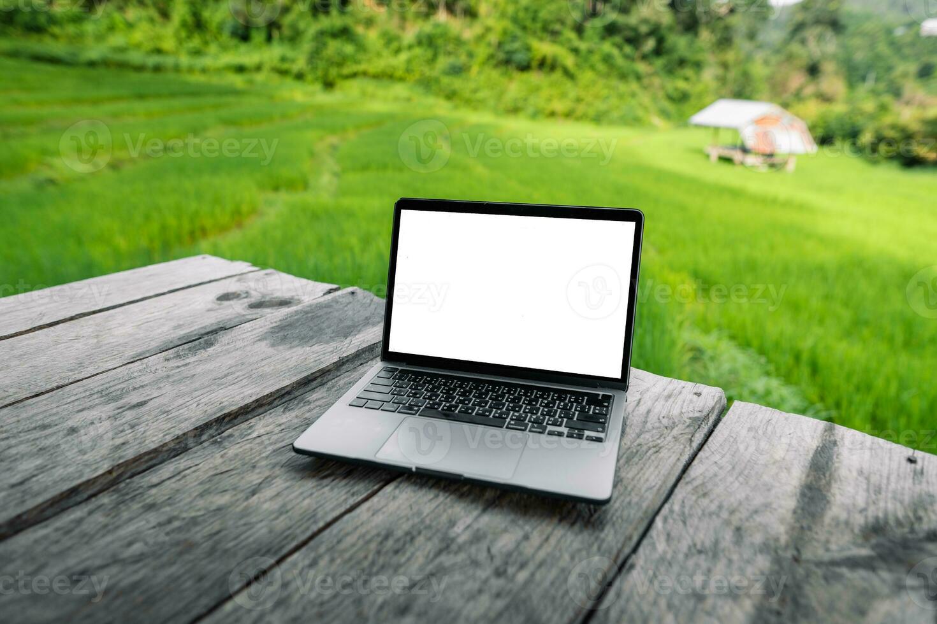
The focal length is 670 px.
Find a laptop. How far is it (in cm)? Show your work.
Location: (498, 350)
Edges: (398, 468), (616, 209)
Size in the image = √((616 - 398)² + (468 - 209)²) = 339 px
Real size ≈ 36.6 cm
Depth = focal length × real size / size in the image = 670 × 36.6 / 339 = 72.3 cm
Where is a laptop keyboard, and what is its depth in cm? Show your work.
Location: (489, 402)
Edges: (358, 393), (607, 418)
Size in the image = √((607 - 358)² + (418 - 393)²) = 250 px
Real size ≈ 25.4 cm
Depth = focal length × real size / size in the image = 670 × 25.4 / 250 = 68.1 cm
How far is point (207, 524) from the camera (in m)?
0.53
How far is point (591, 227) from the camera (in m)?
0.74
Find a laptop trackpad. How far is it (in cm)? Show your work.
Location: (454, 447)
Edges: (385, 442), (522, 453)
Size in the image = √((522 - 385)² + (453 - 442)²) = 137 px
Real size ≈ 12.4 cm
Depth = focal length × real size / size in the image = 670 × 12.4 / 137 = 60.6 cm
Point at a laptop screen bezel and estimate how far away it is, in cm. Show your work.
Location: (517, 212)
Edges: (388, 281), (635, 293)
Size in the image = √((635 - 388)² + (293 - 281)²) = 247 px
Real size ≈ 27.4 cm
Depth = focal length × real size / size in the image = 670 × 27.4 / 247 = 74.3 cm
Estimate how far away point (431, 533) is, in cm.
52.3
